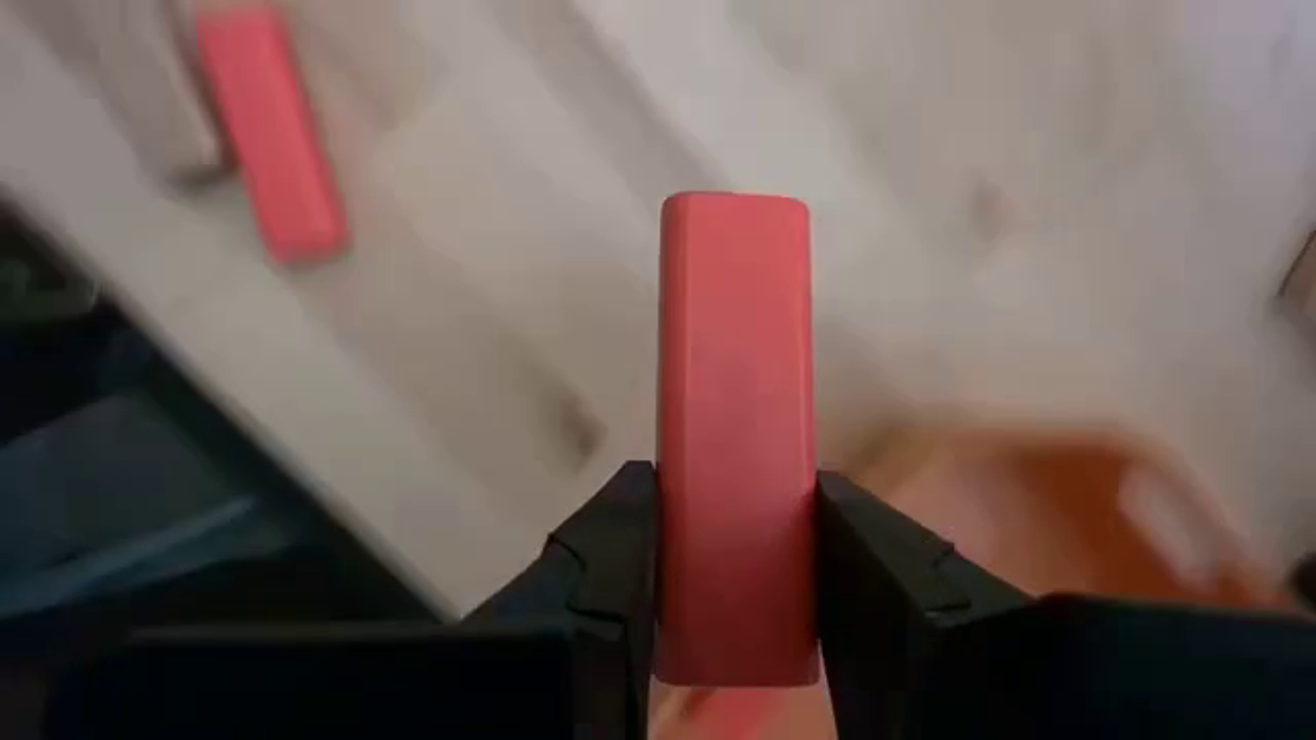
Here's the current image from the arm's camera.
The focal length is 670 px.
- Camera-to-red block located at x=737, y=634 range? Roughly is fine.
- About 91mm.
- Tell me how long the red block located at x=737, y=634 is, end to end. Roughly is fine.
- Maybe 72mm.
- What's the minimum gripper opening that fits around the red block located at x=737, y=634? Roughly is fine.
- Around 22mm, I'd say.
